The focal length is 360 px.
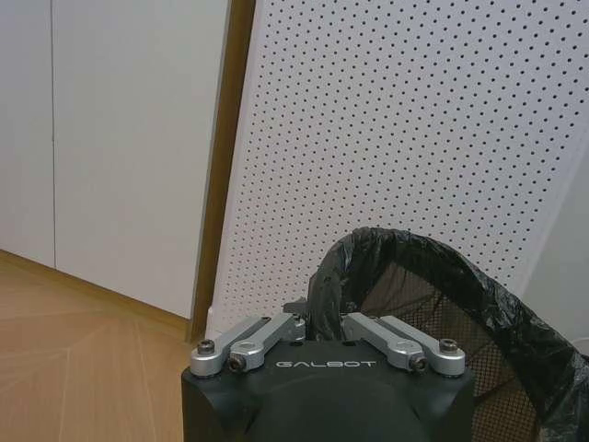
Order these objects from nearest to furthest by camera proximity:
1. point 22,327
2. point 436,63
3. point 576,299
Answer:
point 436,63 < point 576,299 < point 22,327

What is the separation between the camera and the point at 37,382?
2.310 feet

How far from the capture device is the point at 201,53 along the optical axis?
0.669 meters

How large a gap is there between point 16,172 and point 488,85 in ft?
3.369

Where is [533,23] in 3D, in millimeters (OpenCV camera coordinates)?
(326, -279, 496)

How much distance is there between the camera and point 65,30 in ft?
2.432

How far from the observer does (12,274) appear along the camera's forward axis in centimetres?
99.8

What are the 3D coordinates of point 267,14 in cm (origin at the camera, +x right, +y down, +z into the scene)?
(-4.8, -34.8, 59.2)

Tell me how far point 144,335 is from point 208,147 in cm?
49.0

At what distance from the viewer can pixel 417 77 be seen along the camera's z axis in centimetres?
55.3

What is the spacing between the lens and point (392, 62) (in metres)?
0.557

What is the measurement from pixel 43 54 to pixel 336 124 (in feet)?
2.165

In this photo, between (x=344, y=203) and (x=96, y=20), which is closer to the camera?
(x=344, y=203)

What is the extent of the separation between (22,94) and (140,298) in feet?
1.749

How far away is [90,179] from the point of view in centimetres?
81.7

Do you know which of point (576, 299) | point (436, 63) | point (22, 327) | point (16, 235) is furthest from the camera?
point (16, 235)

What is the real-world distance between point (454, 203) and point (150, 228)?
0.618 metres

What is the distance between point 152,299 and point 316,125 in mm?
558

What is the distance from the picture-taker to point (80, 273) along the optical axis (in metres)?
0.899

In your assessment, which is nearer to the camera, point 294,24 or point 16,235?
point 294,24

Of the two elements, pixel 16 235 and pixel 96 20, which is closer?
pixel 96 20

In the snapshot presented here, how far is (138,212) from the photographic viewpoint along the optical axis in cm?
80.0

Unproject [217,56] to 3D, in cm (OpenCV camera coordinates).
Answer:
(-14.4, -31.1, 66.2)
